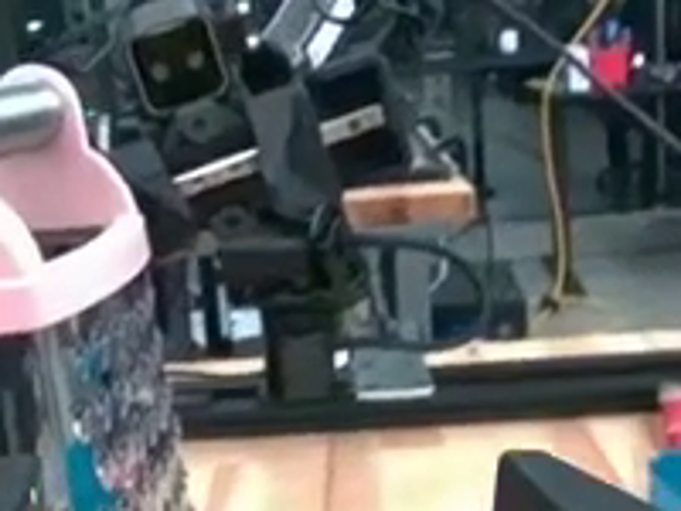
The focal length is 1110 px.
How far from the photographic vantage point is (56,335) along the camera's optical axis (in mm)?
311

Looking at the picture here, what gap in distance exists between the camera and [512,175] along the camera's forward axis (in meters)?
4.89

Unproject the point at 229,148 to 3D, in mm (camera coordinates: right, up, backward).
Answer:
(-56, 53, -549)

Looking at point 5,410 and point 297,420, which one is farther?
point 297,420

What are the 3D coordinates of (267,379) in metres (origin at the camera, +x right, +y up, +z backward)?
(-0.052, -0.086, -0.760)

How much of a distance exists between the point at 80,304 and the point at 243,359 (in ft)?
1.73

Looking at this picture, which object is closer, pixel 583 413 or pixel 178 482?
pixel 178 482

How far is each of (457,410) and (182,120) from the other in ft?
0.99

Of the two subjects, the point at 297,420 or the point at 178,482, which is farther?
the point at 297,420

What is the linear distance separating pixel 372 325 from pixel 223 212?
1.130 ft

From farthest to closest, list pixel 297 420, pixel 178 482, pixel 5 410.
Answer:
pixel 297 420
pixel 178 482
pixel 5 410

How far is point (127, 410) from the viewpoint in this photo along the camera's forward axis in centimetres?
34.3

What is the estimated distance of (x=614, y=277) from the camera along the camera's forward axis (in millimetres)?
4453

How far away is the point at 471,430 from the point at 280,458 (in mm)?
127

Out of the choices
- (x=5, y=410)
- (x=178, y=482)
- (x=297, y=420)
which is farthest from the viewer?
(x=297, y=420)

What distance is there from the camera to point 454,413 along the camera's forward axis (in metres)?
0.74

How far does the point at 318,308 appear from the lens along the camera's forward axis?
0.74 meters

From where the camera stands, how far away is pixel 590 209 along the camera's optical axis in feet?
16.35

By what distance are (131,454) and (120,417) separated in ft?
0.04

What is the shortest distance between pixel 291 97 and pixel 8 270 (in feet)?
0.84

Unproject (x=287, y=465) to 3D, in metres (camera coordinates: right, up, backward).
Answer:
(-0.035, -0.132, -0.694)

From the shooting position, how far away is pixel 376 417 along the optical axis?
29.35 inches

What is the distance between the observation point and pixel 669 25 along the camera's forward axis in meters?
4.66
